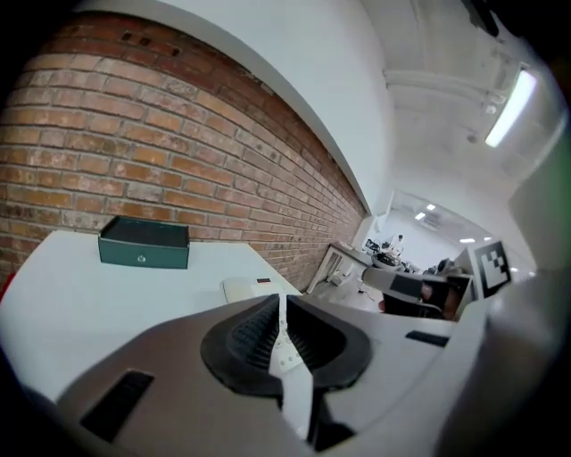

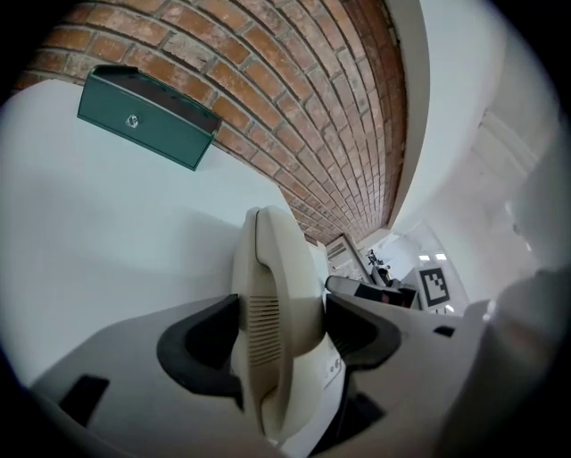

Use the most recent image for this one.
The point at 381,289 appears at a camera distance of 133 mm.
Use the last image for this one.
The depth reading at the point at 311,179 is 592 mm.
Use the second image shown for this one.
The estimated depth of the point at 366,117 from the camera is 395 mm.
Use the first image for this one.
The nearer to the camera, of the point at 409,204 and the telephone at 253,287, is the telephone at 253,287.
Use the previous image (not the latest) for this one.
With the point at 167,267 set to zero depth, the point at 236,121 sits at 114 mm.
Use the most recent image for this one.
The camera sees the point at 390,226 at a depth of 2071 mm.
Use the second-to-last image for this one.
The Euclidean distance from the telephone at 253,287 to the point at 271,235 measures 532 mm.
